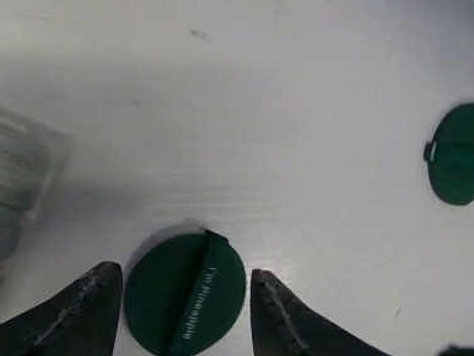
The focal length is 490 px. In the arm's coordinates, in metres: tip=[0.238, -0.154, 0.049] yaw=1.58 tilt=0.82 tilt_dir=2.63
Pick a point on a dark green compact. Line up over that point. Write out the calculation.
Dark green compact: at (186, 287)
Spot straight below the gripper: (137, 249)
Offset right in the picture ≈ 0.019 m
Offset up in the picture ≈ -0.015 m
Picture right, in the arm's axes = (cos(yaw), sin(yaw)) = (cos(1.58), sin(1.58)) = (-0.009, 1.000)
Picture up, in the arm's axes = (-sin(yaw), cos(yaw)) = (-1.000, -0.009)
Move = offset right · picture right + offset up · picture up = 0.019 · (-0.009, 1.000) + (-0.015) · (-1.000, -0.009) = (0.015, 0.019) m
Goal = tip + move = (0.238, -0.154) + (0.015, 0.019) = (0.253, -0.135) m
Distance to move = √(0.015² + 0.019²) = 0.024 m
Lined up to begin with (within 0.02 m)? 0.024 ≥ 0.02, so no
